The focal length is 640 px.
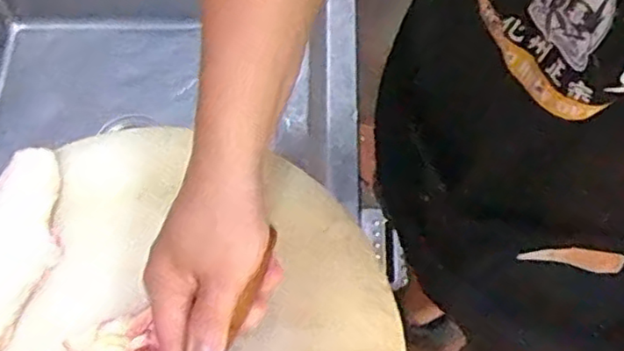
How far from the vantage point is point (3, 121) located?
89.5 cm

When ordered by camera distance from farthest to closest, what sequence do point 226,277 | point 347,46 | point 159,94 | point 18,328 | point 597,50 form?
point 159,94
point 347,46
point 18,328
point 226,277
point 597,50

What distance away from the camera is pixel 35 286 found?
1.549 ft

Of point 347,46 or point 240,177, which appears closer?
point 240,177

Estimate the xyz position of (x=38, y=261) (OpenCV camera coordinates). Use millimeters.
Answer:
(-213, 67, 479)

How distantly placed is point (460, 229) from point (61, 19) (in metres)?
0.755

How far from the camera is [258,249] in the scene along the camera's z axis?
14.81 inches

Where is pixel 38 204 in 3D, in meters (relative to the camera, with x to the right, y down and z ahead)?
(-0.218, 0.023, 0.491)

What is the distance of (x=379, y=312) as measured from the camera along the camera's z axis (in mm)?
469

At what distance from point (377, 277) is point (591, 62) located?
0.252 m

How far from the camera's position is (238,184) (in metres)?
0.378

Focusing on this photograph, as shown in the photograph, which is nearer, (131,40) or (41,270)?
(41,270)

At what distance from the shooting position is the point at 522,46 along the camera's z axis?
302 millimetres

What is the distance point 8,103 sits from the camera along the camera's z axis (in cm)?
91.1

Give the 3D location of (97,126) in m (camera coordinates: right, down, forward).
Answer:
(-0.313, -0.071, 0.912)

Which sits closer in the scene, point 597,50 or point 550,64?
point 597,50

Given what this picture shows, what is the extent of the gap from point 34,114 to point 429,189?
0.635 metres

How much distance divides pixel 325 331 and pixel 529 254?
162 millimetres

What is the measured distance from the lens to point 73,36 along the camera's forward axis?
96.1 cm

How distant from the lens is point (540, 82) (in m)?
0.298

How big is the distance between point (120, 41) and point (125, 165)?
49.2 cm

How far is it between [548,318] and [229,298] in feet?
0.918

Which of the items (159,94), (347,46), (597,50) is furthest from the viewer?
(159,94)
